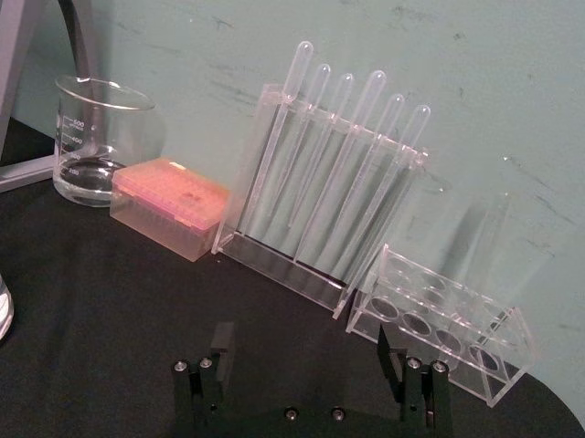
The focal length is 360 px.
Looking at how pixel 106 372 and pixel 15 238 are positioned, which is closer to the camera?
pixel 106 372

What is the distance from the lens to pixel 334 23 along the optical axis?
1.131ft

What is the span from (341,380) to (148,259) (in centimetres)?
21.4

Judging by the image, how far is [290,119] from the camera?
373 mm

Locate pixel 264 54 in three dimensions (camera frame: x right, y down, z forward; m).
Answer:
(-0.027, -0.173, 0.376)

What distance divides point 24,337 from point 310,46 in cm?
34.0

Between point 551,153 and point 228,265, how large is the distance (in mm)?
332

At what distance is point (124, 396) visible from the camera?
0.23m

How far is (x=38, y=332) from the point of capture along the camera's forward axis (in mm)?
249

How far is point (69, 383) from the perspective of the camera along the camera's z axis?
0.746ft

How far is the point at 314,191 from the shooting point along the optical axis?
40.5 cm

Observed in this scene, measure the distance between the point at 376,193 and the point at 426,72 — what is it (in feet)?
0.41

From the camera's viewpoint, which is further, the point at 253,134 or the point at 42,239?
the point at 253,134

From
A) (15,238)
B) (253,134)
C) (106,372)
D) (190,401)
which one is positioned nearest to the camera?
(190,401)

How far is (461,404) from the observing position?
329 mm

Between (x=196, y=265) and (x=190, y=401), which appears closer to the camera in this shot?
(x=190, y=401)

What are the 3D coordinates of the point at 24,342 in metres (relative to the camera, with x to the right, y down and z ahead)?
(-0.179, 0.083, 0.240)

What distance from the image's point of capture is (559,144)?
1.061 ft

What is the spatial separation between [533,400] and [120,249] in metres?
0.45

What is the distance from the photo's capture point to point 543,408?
0.37 metres

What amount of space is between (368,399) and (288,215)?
0.21 m

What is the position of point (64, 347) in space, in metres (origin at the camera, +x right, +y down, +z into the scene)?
(-0.156, 0.089, 0.246)

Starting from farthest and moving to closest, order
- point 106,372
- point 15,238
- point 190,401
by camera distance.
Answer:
point 15,238, point 106,372, point 190,401
